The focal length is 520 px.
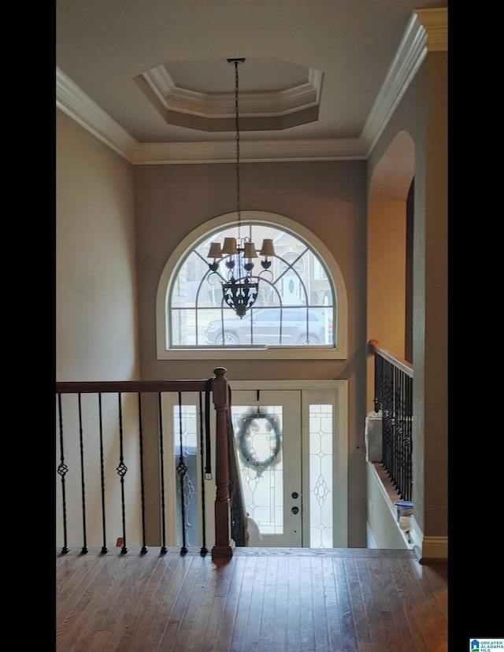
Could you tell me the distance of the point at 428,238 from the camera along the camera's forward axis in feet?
9.04

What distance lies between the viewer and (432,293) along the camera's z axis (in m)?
2.77

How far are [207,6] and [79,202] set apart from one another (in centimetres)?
183

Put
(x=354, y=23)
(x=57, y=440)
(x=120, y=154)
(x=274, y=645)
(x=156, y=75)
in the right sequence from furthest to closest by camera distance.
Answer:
(x=120, y=154) > (x=156, y=75) > (x=57, y=440) > (x=354, y=23) > (x=274, y=645)

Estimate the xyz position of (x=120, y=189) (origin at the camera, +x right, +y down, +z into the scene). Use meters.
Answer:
(-1.23, -1.28, 4.90)

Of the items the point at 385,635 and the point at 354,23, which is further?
the point at 354,23

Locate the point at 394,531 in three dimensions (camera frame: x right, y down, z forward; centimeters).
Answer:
(101, 145, 370)

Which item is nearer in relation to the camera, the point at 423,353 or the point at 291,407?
the point at 423,353

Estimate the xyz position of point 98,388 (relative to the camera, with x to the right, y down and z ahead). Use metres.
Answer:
(-0.83, 0.34, 2.83)

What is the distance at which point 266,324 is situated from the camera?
549cm

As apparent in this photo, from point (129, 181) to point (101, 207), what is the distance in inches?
36.0

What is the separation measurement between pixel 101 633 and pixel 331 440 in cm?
355

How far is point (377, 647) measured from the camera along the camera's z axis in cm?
206

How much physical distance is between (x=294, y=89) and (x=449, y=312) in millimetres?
4207

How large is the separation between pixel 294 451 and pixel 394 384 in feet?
5.74

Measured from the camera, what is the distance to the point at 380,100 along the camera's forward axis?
12.6 feet

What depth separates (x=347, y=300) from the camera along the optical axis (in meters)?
5.26

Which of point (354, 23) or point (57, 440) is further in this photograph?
point (57, 440)

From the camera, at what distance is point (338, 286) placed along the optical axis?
5.27 meters

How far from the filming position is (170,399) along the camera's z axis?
18.2 feet

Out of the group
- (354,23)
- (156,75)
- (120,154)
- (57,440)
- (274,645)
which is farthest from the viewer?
(120,154)

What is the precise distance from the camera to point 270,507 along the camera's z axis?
551 centimetres

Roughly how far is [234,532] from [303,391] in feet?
6.75
